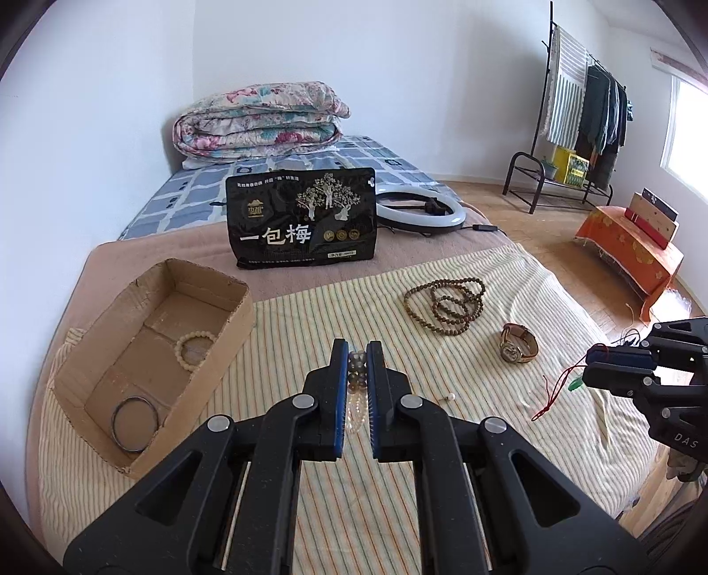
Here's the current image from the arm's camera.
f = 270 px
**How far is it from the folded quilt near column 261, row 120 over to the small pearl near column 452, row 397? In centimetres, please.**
112.5 centimetres.

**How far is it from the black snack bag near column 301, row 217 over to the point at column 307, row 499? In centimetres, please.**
37.6 centimetres.

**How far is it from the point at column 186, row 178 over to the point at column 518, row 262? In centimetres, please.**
111.7 centimetres.

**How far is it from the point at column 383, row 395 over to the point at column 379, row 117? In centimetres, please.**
176.2 centimetres.

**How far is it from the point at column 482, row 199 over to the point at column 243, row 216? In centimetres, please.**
173.0 centimetres.

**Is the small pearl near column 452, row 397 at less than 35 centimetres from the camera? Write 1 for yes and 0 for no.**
1

